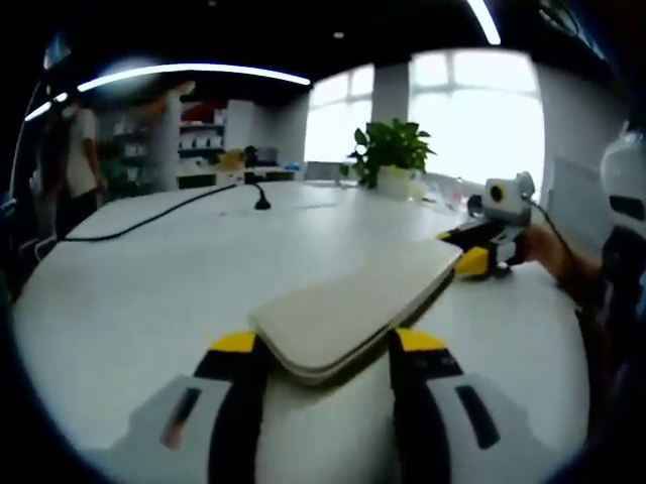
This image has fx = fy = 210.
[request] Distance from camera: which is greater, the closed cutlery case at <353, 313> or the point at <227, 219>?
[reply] The point at <227, 219>.
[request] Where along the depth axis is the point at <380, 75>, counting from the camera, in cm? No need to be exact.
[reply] 241 cm.
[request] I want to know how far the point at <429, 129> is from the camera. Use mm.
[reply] 2157 mm.
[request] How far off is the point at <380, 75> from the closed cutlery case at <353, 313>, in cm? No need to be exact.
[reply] 351 cm.
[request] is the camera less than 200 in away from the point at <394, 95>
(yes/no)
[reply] Yes.
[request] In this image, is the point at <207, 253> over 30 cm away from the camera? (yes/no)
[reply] No.
